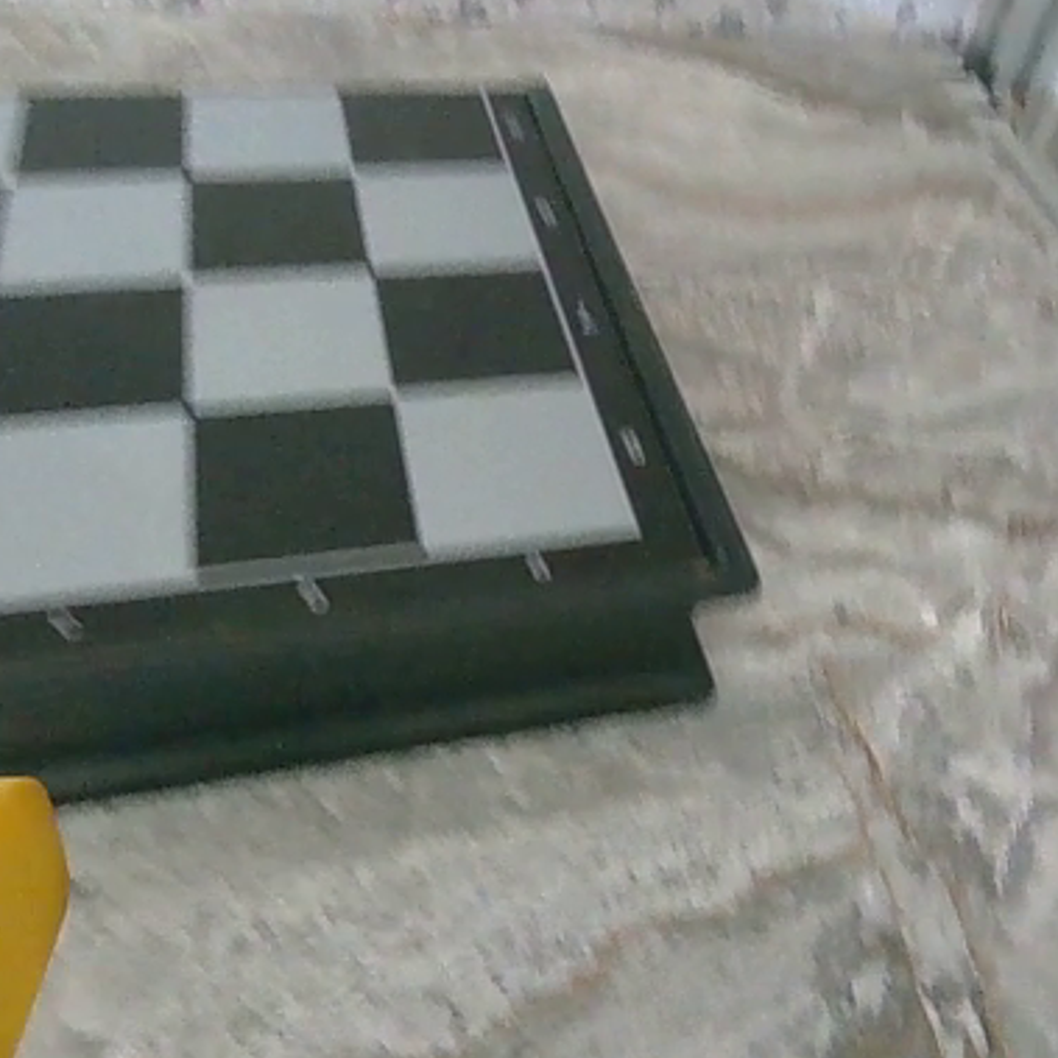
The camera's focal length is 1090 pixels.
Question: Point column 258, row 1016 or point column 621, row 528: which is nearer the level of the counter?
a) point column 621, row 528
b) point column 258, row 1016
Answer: b) point column 258, row 1016

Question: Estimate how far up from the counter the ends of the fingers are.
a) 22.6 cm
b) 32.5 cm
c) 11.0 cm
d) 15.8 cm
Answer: c) 11.0 cm

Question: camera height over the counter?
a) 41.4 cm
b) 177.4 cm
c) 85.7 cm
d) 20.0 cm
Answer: d) 20.0 cm

